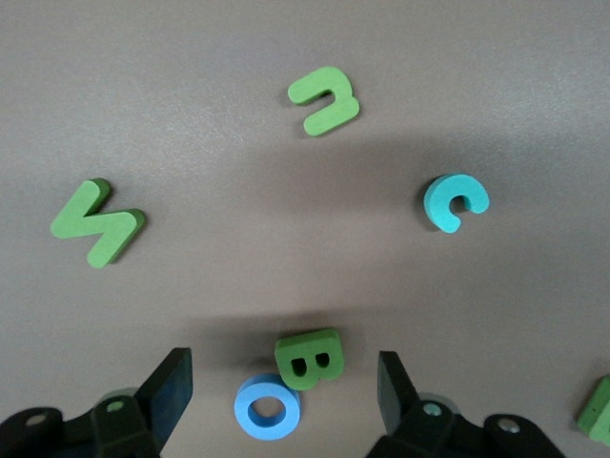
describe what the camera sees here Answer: Several green and blue toy letters are scattered on a plain grey surface, with two black gripper fingers at the bottom of the frame.
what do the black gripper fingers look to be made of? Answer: They look like black plastic or dark-coated metal.
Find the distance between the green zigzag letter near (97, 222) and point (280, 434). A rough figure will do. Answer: 13 centimetres
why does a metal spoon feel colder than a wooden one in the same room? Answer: Metal conducts heat away from your hand faster than wood does.
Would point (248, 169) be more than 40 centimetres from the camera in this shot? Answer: no
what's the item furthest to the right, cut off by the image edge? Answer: Part of a green block-like piece
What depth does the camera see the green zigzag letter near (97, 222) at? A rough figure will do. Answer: 16 centimetres.
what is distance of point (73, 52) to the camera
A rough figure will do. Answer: I'd say 15 centimetres.
